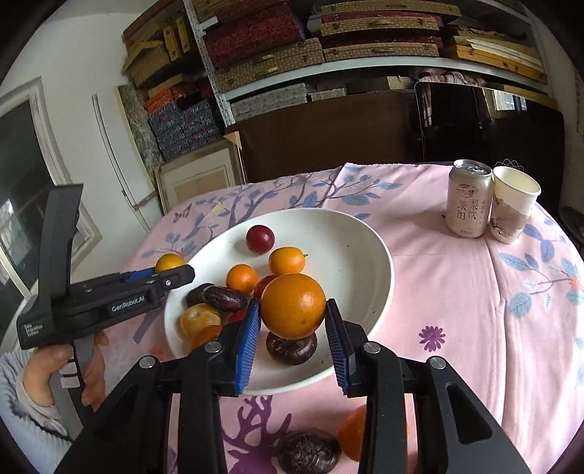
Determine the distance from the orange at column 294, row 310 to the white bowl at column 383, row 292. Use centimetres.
11 cm
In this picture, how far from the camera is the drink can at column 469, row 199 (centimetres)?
20 cm
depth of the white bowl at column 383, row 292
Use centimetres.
18 cm
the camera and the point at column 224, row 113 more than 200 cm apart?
Nope
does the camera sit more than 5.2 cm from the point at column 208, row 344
Yep
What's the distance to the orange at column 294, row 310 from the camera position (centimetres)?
11 cm
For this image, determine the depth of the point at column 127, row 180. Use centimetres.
107 cm
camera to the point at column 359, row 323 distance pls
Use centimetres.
18 cm
